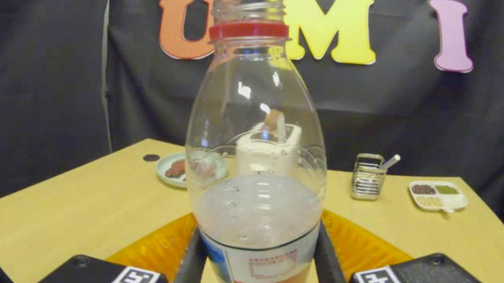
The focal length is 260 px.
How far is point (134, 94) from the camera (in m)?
1.03
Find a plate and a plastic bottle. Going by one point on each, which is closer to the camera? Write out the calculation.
Plate: pixel (435, 195), depth ≈ 49.8 cm
Plastic bottle: pixel (256, 158), depth ≈ 9.4 cm
Depths: 9.4 < 49.8
Answer: plastic bottle
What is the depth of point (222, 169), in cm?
9.7
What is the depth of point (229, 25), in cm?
9.4
